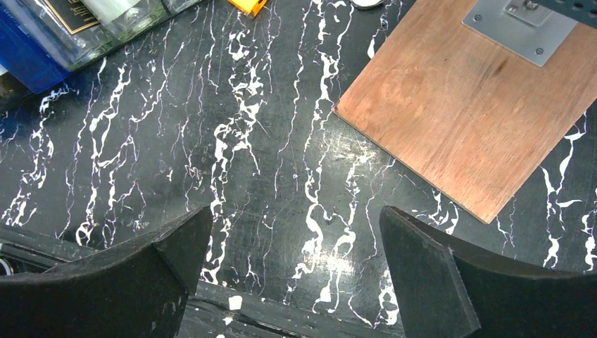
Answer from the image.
The lateral shift required before the jaws line up with the wine bottle seen at x=125, y=17 is 0.240 m left.
To bring the tool in line with the wooden board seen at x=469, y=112, nudge it right.
For the fingertips to be even with the wooden board, the arm must advance 0.189 m.
The along-axis distance from the fingertips to the wine bottle seen at x=125, y=17 works out to 0.366 m.
